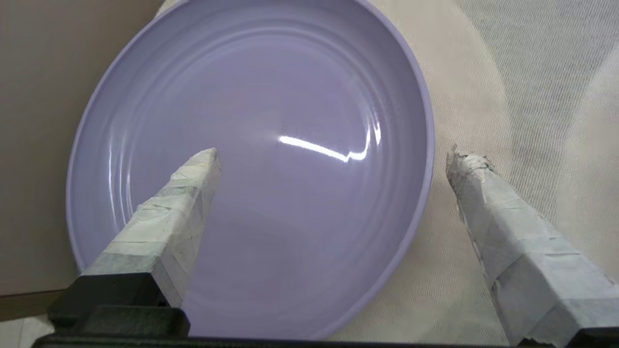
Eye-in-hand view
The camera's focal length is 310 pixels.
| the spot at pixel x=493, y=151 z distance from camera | 138 mm |
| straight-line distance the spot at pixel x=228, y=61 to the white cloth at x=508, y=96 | 158 mm |
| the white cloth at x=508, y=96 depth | 140 mm |
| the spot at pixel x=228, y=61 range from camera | 198 mm |
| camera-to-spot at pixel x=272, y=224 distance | 166 mm |
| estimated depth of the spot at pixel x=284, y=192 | 169 mm |
